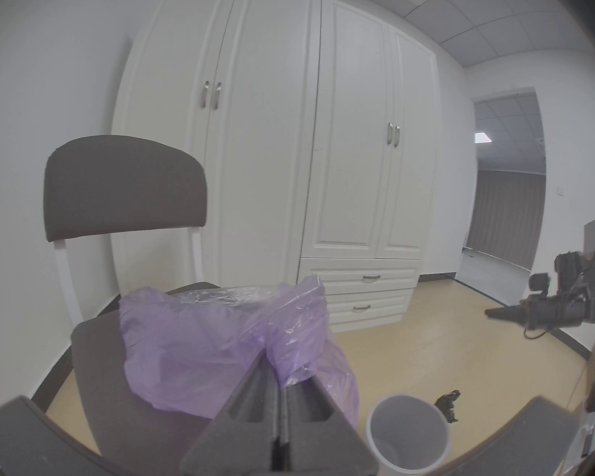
<question>depth from camera for the surface at (331, 111)
[mm] Digits only.</question>
<answer>694</answer>
<question>Check which of the surface at (266, 129) and the surface at (386, 248) is farther from the camera.</question>
<answer>surface at (386, 248)</answer>
<question>I wonder if the surface at (393, 146) is further away from the camera than the surface at (153, 279). Answer yes or no.</question>
<answer>Yes</answer>
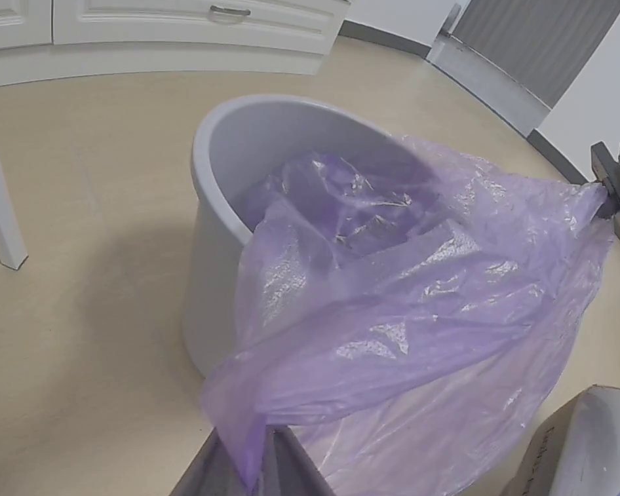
<question>depth from camera for the surface at (133, 6)
[mm] Digits only.</question>
<answer>536</answer>
<question>Check which of the surface at (44, 56) and the surface at (317, 16) is farther from the camera.</question>
<answer>surface at (317, 16)</answer>
<question>I wonder if the surface at (220, 273) is further away from the camera than the surface at (125, 154). Answer yes or no.</question>
<answer>No</answer>
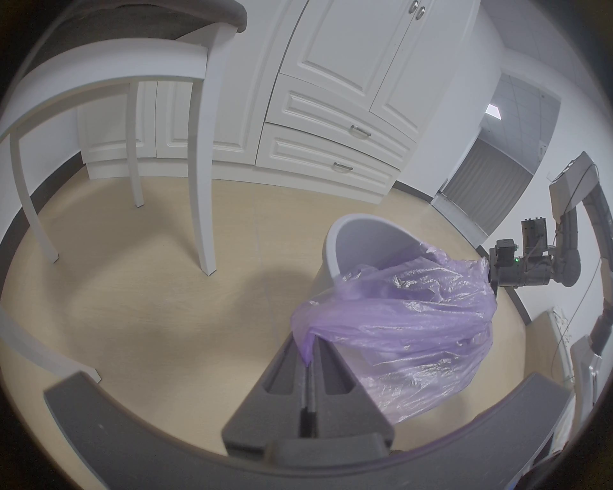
<question>depth from camera for the surface at (288, 233)
[mm] Digits only.</question>
<answer>523</answer>
<question>Check which of the surface at (409, 237) and the surface at (352, 200) is farther from the camera.</question>
<answer>surface at (352, 200)</answer>
<question>I wonder if the surface at (180, 269) is further away from the camera than the surface at (351, 209). Answer yes or no.</question>
<answer>No</answer>
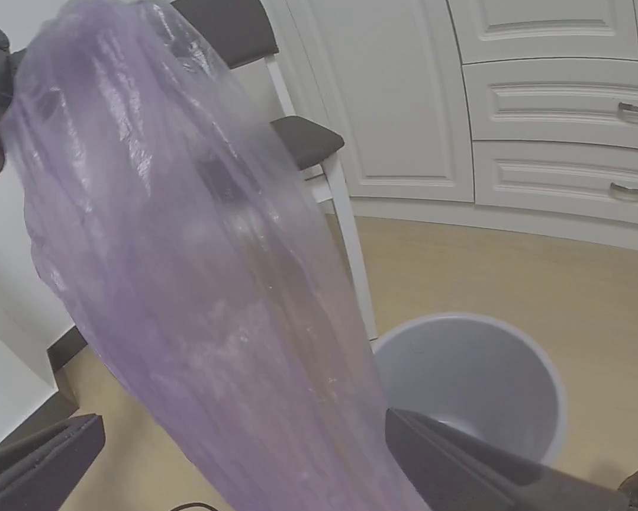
<question>depth from camera for the surface at (137, 413)
[mm] Digits only.</question>
<answer>612</answer>
<question>Check which of the surface at (495, 321) and the surface at (3, 334) is farther from the camera.</question>
<answer>surface at (3, 334)</answer>
<question>I wonder if the surface at (430, 254) is further away from the camera than the surface at (138, 452). Answer yes or no.</question>
<answer>Yes</answer>
